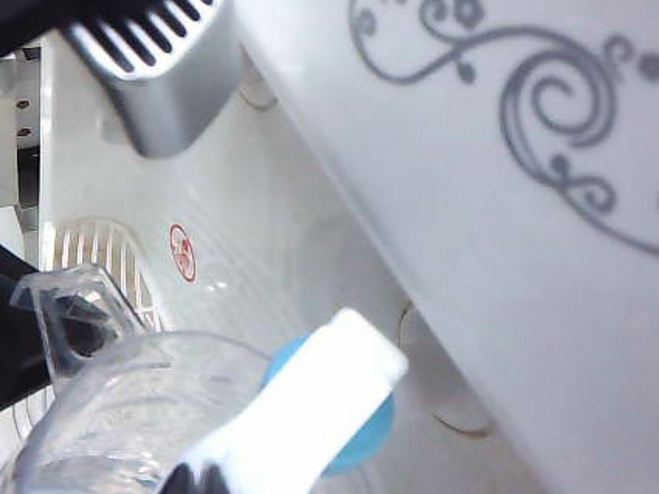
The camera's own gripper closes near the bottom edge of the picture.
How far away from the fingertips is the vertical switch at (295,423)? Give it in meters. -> 0.016 m.
